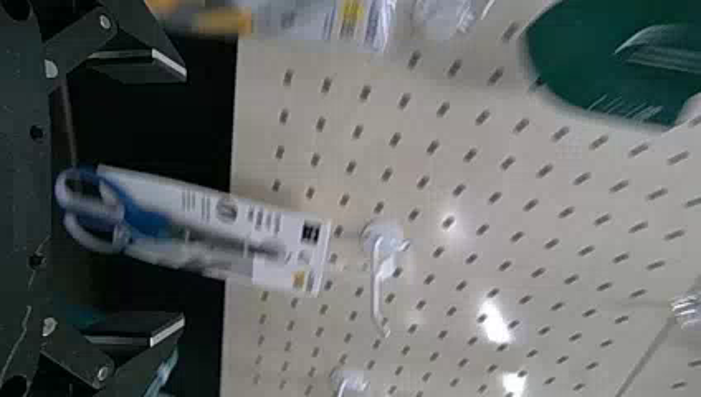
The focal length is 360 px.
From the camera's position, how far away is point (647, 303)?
0.31m

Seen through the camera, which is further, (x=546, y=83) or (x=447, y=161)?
(x=447, y=161)

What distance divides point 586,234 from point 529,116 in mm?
111

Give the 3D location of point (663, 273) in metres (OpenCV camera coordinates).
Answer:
(0.261, 0.064, 0.296)

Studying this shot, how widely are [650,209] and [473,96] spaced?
168 mm

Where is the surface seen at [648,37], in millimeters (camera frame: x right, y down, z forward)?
(127, -68, 151)

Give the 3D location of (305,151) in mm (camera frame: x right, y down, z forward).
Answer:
(-37, -37, 288)

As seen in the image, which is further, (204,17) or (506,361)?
(506,361)

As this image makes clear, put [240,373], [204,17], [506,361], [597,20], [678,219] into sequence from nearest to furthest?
[597,20] → [204,17] → [678,219] → [506,361] → [240,373]

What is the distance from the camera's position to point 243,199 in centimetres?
30.9

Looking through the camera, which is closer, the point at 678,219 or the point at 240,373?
the point at 678,219

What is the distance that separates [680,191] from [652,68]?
17.2cm

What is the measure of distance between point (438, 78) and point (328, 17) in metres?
0.09

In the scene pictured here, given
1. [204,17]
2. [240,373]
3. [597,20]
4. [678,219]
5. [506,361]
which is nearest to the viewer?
[597,20]

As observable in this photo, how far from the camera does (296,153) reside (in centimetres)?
28.9

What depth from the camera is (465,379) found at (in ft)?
1.18

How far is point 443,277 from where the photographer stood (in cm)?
31.7

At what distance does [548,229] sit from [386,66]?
7.25 inches

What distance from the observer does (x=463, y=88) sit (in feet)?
0.85

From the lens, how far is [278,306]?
1.142ft

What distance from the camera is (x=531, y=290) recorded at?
31.3 centimetres

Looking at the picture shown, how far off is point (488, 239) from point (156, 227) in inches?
10.45

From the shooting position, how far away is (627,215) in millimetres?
281
